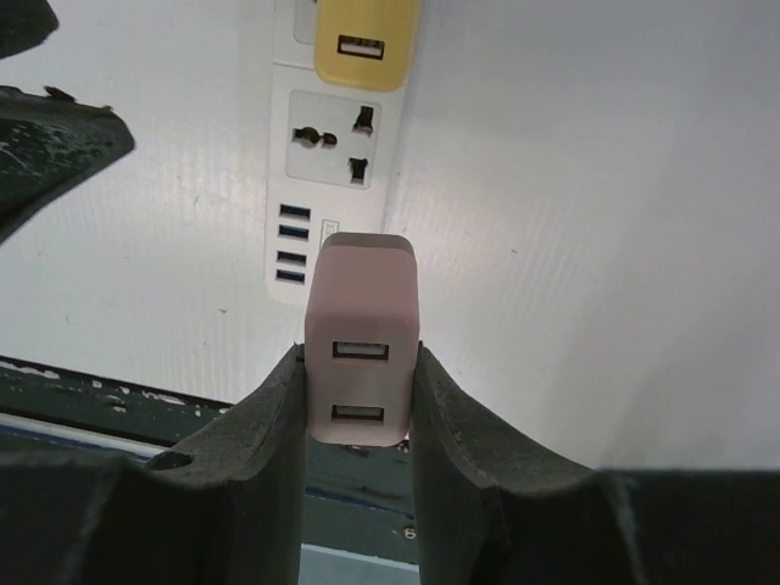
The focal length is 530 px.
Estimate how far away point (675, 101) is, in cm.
20.6
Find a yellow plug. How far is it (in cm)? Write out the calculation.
Position in the image: (367, 27)
Edge pixels: (316, 38), (412, 46)
Apparent size = sqrt((412 - 316)^2 + (46 - 38)^2) = 96 px
True size ≈ 2.6 cm
Distance from the camera = focal length * true size / apparent size = 530 * 2.6 / 96 = 14.4 cm
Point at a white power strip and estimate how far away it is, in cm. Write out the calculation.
Position in the image: (334, 127)
Edge pixels: (270, 150), (393, 156)
Apparent size = sqrt((393 - 270)^2 + (156 - 150)^2) = 123 px
True size ≈ 4.8 cm
Distance from the camera = focal length * true size / apparent size = 530 * 4.8 / 123 = 20.7 cm
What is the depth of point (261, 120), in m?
0.227
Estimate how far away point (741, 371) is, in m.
0.270
